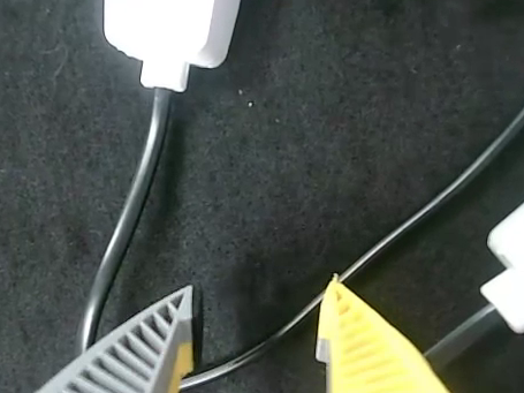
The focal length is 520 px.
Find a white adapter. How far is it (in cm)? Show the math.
Location: (172, 4)
Opposite edges: (104, 21), (234, 21)
Apparent span = 234 - 104 = 130 px
Actual span ≈ 3.2 cm
Distance = focal length · actual span / apparent span = 520 · 3.2 / 130 = 12.8 cm
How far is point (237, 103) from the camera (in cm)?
13.8
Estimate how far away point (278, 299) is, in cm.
13.4
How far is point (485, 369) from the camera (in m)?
0.120
